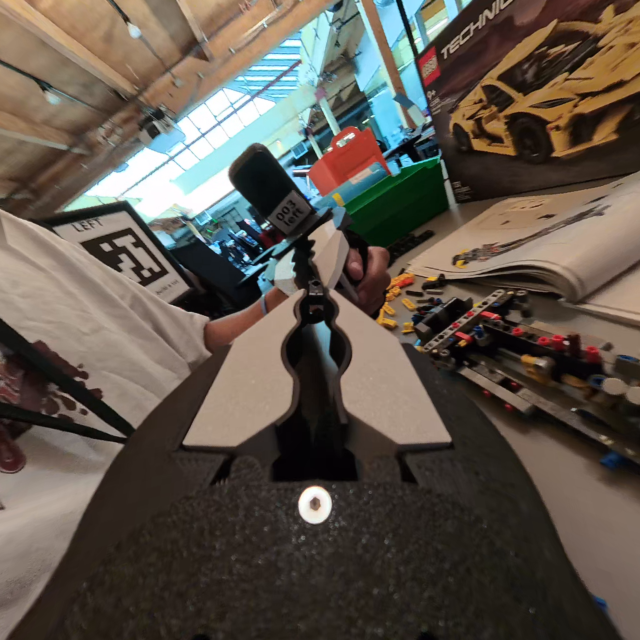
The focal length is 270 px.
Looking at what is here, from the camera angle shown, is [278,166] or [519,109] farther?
[519,109]

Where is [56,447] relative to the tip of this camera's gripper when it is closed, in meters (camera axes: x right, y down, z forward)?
(-0.190, 0.107, 0.042)

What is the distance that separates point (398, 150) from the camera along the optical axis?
5.011 feet

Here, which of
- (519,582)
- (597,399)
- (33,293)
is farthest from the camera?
(33,293)

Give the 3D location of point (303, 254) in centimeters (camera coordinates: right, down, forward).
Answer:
(-1.4, -5.5, 22.8)

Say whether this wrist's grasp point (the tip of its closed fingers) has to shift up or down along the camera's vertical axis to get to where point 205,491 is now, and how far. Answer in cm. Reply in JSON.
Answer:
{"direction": "down", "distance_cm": 4.8}

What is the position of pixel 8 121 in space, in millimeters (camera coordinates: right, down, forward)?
(-3668, -2337, 3162)

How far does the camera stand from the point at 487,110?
40.6 centimetres

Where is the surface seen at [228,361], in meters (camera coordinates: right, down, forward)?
(-0.030, 0.014, 0.088)

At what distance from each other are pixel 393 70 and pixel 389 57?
184 mm

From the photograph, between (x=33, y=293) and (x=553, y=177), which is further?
(x=553, y=177)

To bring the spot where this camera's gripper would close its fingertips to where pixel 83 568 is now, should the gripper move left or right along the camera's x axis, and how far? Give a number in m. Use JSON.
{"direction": "left", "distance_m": 0.039}

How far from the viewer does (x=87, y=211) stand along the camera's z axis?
0.653 meters

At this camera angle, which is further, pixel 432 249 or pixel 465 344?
pixel 432 249

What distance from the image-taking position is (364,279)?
231 mm

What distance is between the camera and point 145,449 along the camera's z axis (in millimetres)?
63

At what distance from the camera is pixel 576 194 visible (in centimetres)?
34.2

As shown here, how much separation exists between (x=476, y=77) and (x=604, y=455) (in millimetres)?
502

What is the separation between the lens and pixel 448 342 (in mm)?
213

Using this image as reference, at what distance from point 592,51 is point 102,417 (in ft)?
1.968

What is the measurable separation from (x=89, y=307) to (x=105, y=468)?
0.160m

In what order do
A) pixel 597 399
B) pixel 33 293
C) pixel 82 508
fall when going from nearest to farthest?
pixel 597 399 → pixel 82 508 → pixel 33 293

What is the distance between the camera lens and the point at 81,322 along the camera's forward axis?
25.6 cm

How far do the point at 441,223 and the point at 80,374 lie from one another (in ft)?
1.902

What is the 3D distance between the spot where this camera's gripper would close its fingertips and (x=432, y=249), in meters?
0.365

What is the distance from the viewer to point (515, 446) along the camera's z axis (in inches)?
6.37

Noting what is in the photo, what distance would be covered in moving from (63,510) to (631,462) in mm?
319
